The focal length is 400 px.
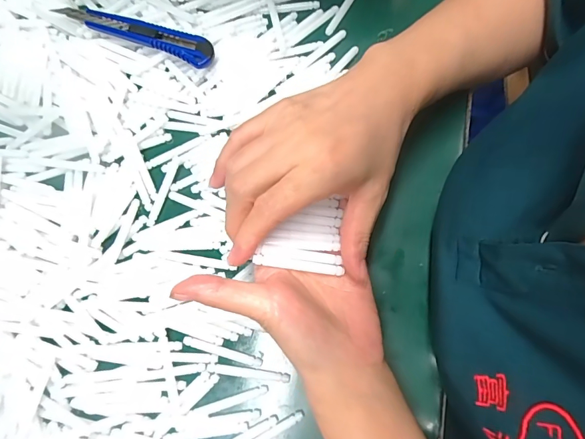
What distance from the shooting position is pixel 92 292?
0.29 m

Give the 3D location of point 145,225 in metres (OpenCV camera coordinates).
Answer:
(-0.112, 0.004, 0.308)

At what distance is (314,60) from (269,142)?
0.447 ft

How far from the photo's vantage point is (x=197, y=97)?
0.32 m

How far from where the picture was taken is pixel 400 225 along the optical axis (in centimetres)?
30.3

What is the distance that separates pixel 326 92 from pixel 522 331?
0.17 metres

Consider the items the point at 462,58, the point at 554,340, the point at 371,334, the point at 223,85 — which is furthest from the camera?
the point at 223,85

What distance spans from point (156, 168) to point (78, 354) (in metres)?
0.15

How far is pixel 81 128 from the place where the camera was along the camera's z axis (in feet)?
1.04

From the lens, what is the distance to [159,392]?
11.00 inches

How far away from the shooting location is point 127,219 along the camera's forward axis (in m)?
0.31

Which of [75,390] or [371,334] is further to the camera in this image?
[75,390]

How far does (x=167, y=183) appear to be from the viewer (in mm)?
312

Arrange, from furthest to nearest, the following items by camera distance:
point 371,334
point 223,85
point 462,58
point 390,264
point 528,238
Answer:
point 223,85
point 390,264
point 462,58
point 371,334
point 528,238

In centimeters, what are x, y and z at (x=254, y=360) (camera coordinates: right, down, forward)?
(-2.7, 10.1, 28.5)

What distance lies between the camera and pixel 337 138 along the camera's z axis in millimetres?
221

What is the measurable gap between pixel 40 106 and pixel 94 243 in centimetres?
12.5

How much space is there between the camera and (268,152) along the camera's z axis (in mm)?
228

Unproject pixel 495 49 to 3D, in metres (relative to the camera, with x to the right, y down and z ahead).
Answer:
(0.138, -0.115, 0.270)

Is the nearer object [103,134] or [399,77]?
[399,77]

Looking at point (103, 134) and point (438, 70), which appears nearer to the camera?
point (438, 70)

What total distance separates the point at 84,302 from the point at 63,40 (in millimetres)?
216
